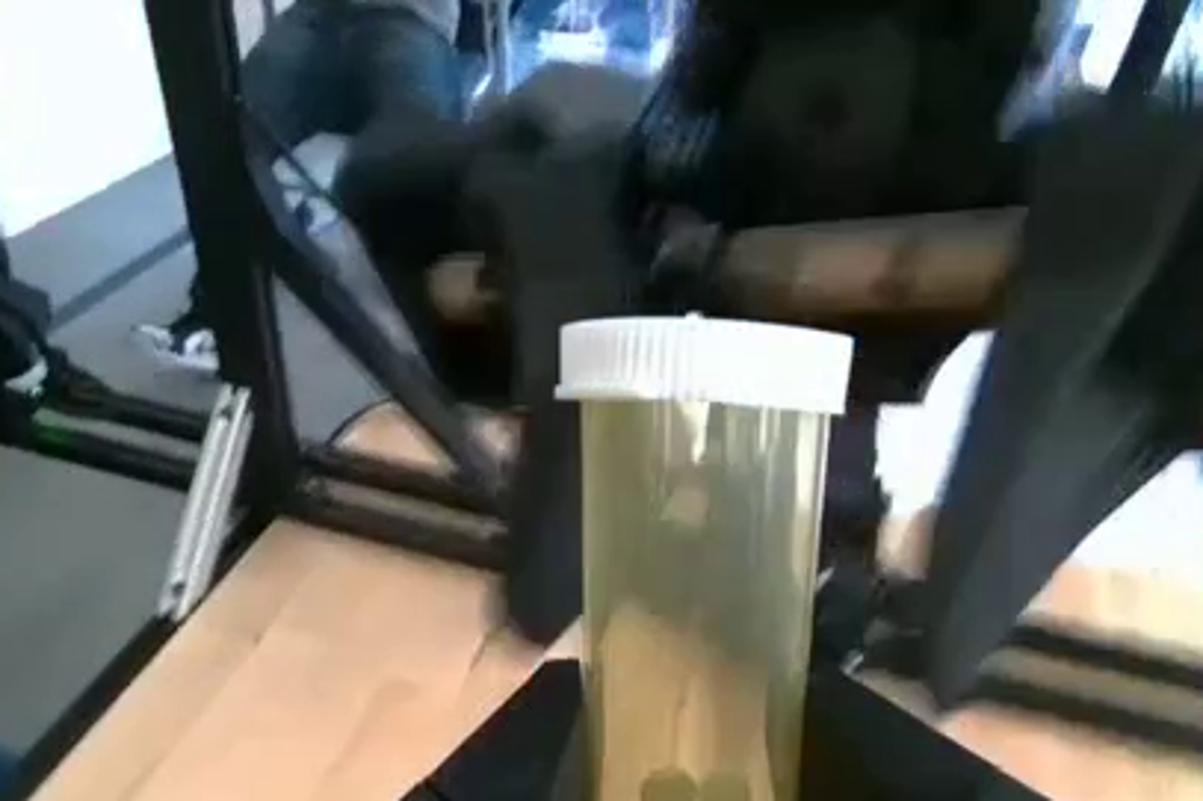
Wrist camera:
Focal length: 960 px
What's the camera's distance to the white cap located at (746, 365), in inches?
3 inches

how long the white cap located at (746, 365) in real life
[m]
0.03 metres

